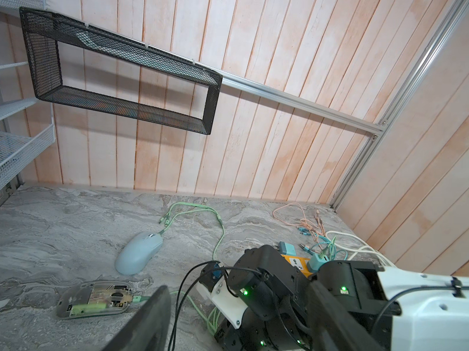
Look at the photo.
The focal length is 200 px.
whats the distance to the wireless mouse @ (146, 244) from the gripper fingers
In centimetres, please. 40.9 centimetres
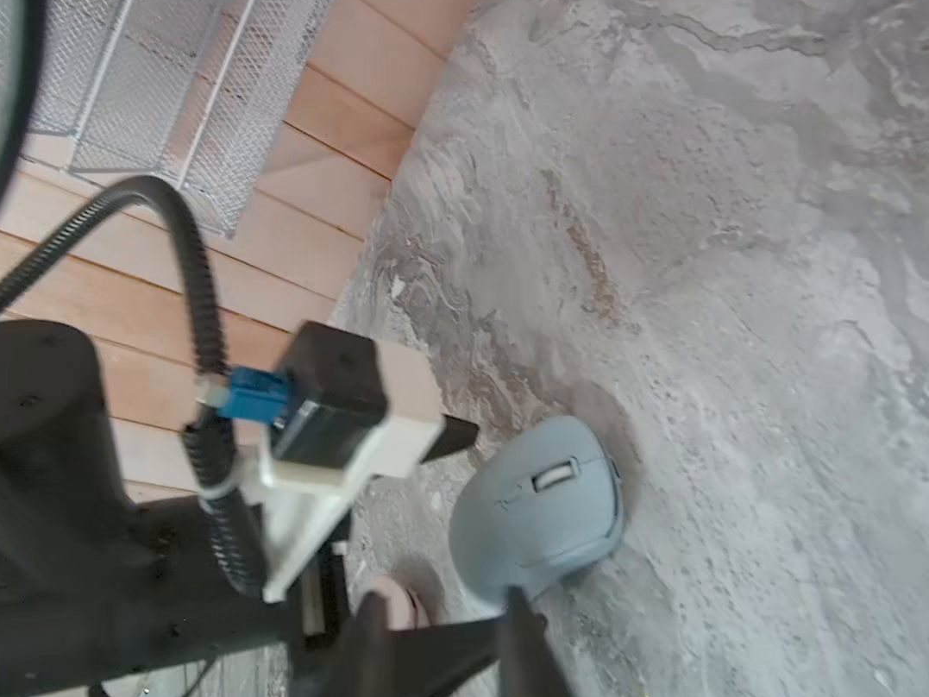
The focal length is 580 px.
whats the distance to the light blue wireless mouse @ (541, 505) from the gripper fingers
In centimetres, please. 18.6 centimetres
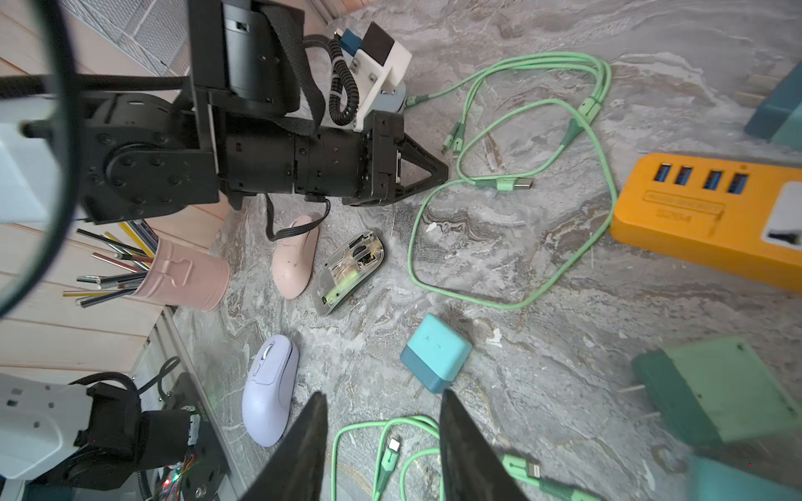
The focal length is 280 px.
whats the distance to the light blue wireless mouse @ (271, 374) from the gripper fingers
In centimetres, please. 26.5 centimetres
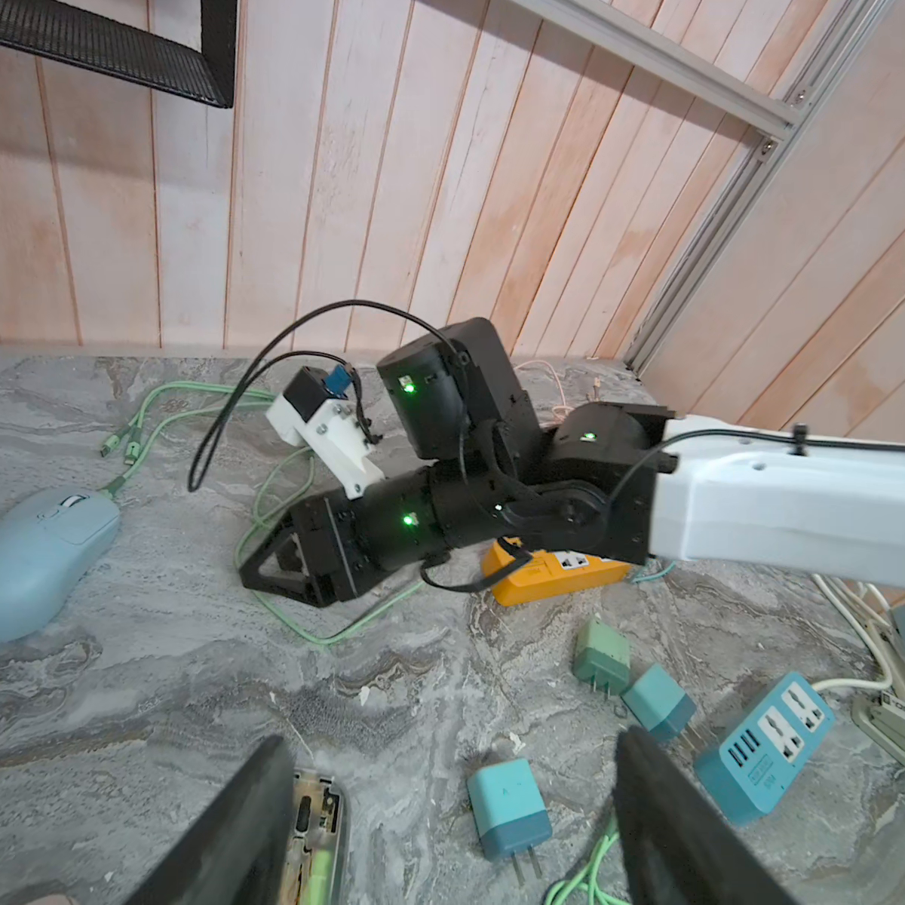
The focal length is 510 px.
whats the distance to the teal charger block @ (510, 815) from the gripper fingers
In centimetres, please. 26.6 centimetres
